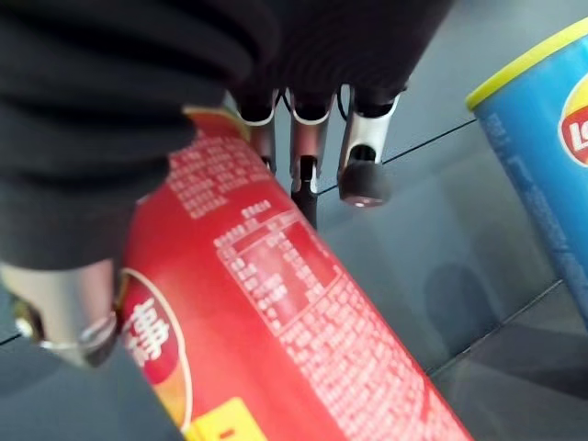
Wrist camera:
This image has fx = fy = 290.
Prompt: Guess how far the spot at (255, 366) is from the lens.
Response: 3.0 in, roughly.

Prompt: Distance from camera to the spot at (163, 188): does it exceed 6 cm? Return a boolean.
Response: True

